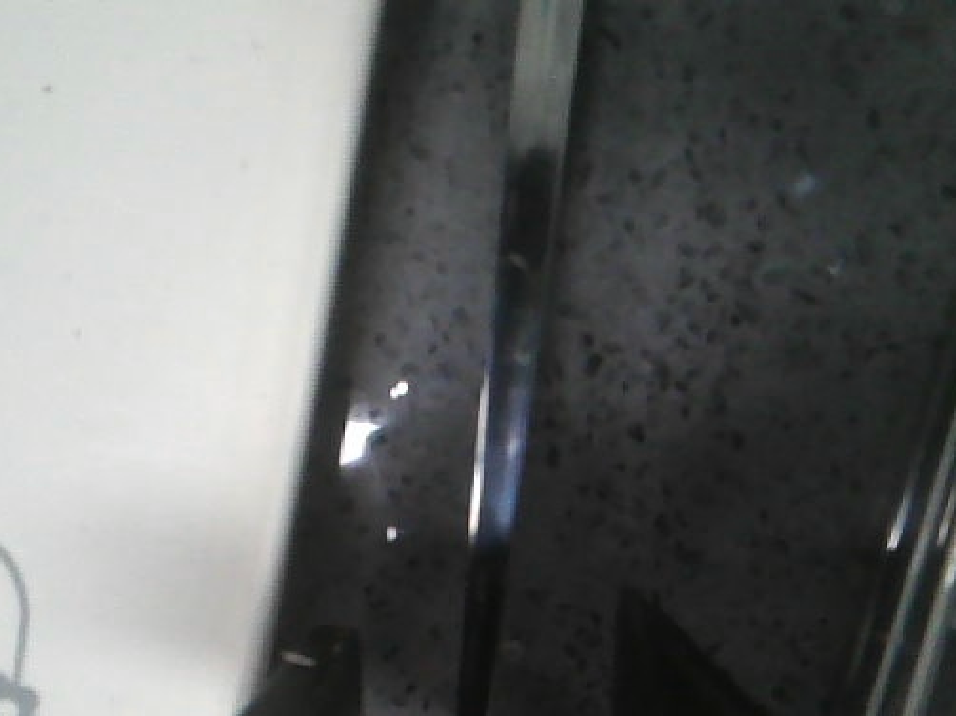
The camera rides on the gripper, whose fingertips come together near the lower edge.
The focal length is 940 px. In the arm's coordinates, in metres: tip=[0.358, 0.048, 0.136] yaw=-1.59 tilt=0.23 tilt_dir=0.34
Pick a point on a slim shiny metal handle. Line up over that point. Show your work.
Slim shiny metal handle: at (494, 467)
Going straight down, the gripper lands at: (509, 624)
Error right in the picture ~ -0.001 m
Error up in the picture ~ 0.024 m
Picture right, in the arm's axes = (cos(yaw), sin(yaw)) = (cos(-1.59), sin(-1.59)) = (-0.019, -1.000)
Picture up, in the arm's axes = (-sin(yaw), cos(yaw)) = (1.000, -0.019)
Move = error right * picture right + error up * picture up = -0.001 * (-0.019, -1.000) + 0.024 * (1.000, -0.019) = (0.024, 0.001) m
New position = tip + move = (0.358, 0.048) + (0.024, 0.001) = (0.382, 0.049) m
Length of the move = sqrt(0.024**2 + 0.001**2) = 0.024 m
Lined up to begin with (within 0.02 m)? 0.024 >= 0.02, so no
